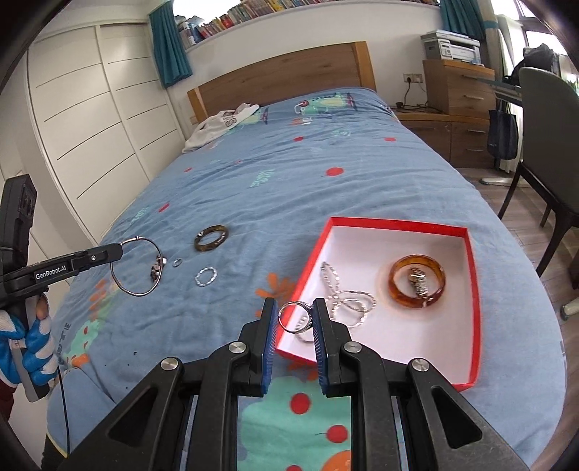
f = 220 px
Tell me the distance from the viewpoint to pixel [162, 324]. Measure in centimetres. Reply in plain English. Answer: Estimated at 30 cm.
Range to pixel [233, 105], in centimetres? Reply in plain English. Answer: Pixel [233, 105] sits about 159 cm away.
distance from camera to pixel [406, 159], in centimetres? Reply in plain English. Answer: About 50 cm from the camera.
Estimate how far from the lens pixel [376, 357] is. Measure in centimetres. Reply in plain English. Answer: Maybe 7 cm.
